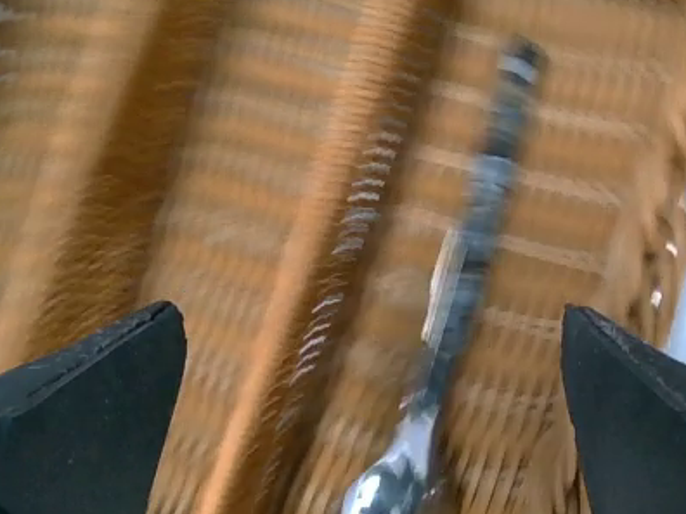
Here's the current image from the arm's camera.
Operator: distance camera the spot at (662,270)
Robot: 18 centimetres
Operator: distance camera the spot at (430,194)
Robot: 25 centimetres
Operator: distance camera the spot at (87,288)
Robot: 25 centimetres
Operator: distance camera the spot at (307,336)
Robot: 23 centimetres
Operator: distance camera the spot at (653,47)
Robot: 23 centimetres
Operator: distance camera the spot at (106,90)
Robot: 24 centimetres
